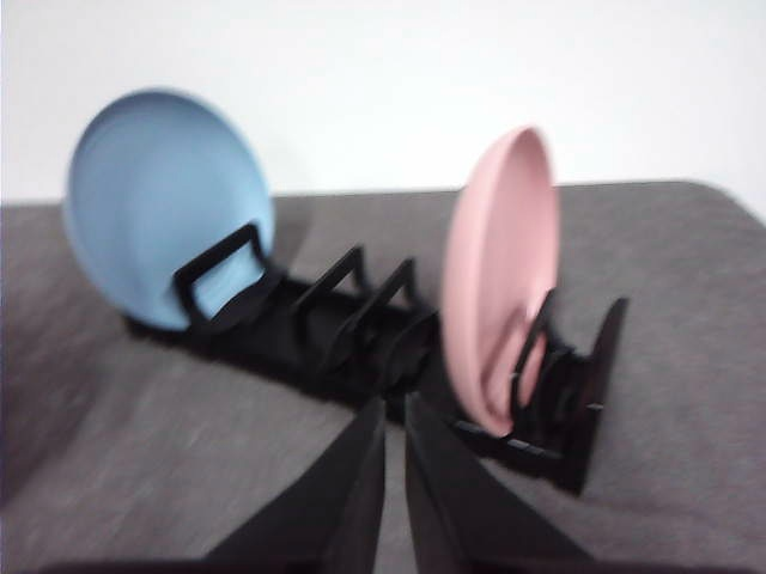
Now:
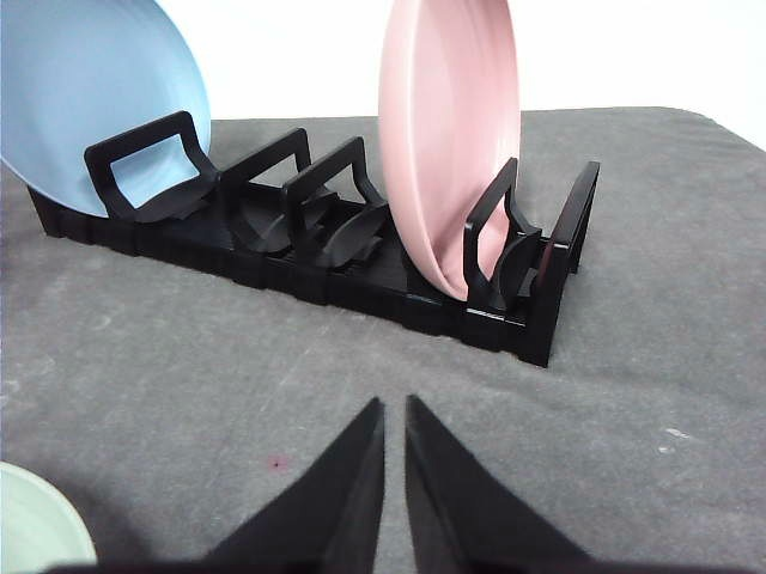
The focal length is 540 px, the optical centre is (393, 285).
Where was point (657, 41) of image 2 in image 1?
[681, 124]
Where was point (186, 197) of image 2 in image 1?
[253, 302]
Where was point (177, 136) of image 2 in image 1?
[246, 246]
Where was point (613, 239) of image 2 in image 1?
[638, 348]
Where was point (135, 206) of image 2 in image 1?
[211, 316]
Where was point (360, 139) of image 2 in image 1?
[410, 261]
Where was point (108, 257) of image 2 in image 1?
[187, 364]
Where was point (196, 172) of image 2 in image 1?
[261, 272]
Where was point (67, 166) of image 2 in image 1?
[152, 282]
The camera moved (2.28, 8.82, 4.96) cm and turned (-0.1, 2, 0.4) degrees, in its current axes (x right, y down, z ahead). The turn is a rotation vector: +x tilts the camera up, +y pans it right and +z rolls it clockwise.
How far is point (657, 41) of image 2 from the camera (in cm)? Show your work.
Match in image 1: (681, 124)
Lens distortion: small
Corrected for the turn = (681, 124) rotated by (0.1, -2, -0.4) degrees = (656, 124)
Parallax in y = 124 - 41 = 83 px
Pixels from centre = 124 - 285 = -161 px
Depth = (focal length * move down - pixels from centre * move ahead) / parallax = (540 * 8.82 - (-161) * 4.96) / 83 = (4762.8 - (-798.56)) / 83 = 5561.36 / 83 = 67.0 cm
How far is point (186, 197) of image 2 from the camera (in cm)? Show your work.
Match in image 1: (253, 302)
Lens distortion: small
Corrected for the turn = (253, 302) rotated by (0.1, -2, -0.4) degrees = (233, 302)
Parallax in y = 302 - 197 = 105 px
Pixels from centre = 302 - 285 = 17 px
Depth = (focal length * move down - pixels from centre * move ahead) / parallax = (540 * 8.82 - 17 * 4.96) / 105 = (4762.8 - 84.32) / 105 = 4678.48 / 105 = 44.6 cm
